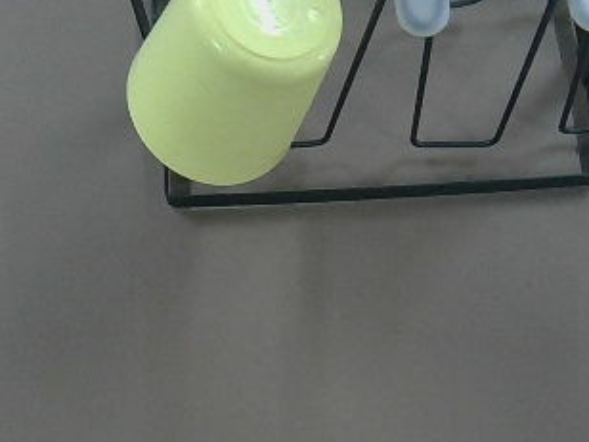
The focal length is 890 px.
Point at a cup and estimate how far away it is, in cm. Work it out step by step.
Location: (230, 66)
Endpoints: (159, 19), (313, 96)
Size in the image = sqrt((313 - 159)^2 + (96 - 19)^2) = 172 px
Physical size: about 6.4 cm
Distance from the camera = focal length * physical size / size in the image = 890 * 6.4 / 172 = 33.1 cm
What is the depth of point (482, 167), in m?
0.46
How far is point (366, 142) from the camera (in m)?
0.47
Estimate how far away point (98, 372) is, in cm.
44.9
